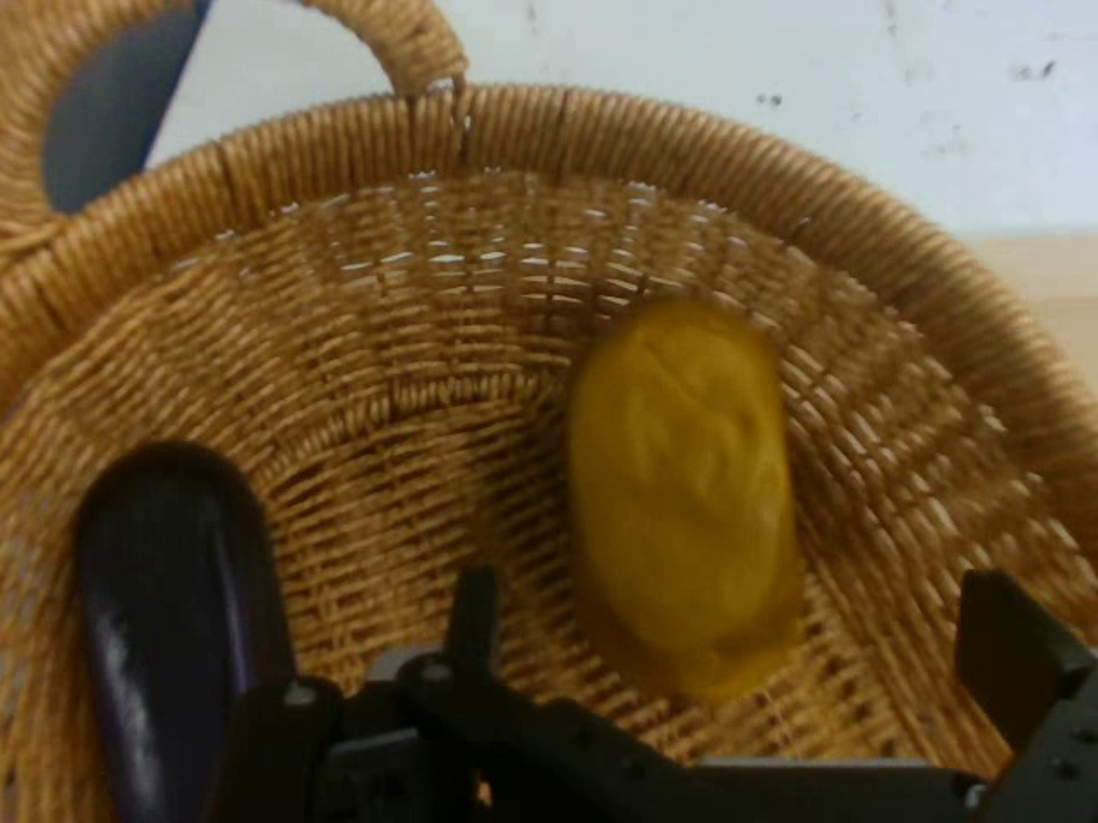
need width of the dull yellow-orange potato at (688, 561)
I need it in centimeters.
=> 4.3 cm
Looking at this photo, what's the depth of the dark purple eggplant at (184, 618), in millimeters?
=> 220 mm
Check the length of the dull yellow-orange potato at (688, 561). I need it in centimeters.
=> 8.3 cm
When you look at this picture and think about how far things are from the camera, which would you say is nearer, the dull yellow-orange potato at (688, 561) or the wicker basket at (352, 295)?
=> The dull yellow-orange potato
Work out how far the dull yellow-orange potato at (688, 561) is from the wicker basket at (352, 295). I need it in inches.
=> 4.3 in
